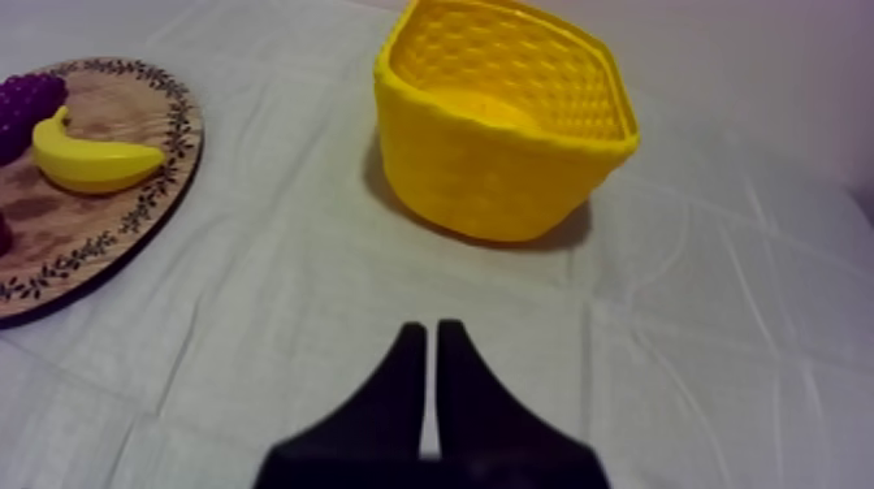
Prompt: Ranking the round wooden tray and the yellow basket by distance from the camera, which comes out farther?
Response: The yellow basket lies farther out.

